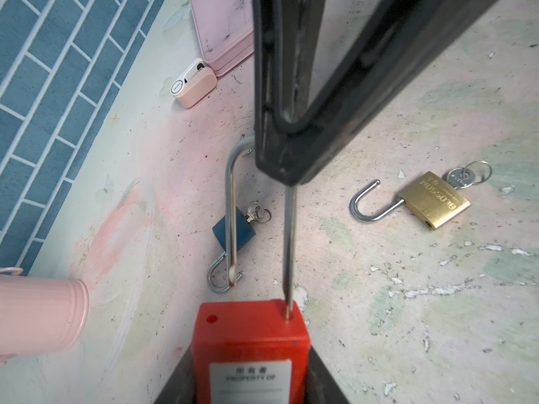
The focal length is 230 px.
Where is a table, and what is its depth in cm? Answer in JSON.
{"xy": [423, 314], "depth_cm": 15.8}
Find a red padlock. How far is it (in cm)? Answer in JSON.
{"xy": [248, 335], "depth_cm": 7.3}
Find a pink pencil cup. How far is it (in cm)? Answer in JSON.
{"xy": [22, 314], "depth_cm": 25.7}
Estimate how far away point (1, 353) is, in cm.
24.8
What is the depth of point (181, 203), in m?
0.296
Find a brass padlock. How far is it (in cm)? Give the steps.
Pixel: (434, 202)
Edges: (419, 177), (427, 226)
Size in the image = √((427 - 419)² + (226 - 177)²) = 50 px
Real size ≈ 3.6 cm
Depth = focal length · real size / size in the image = 230 · 3.6 / 50 = 16.6 cm
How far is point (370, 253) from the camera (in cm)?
18.3
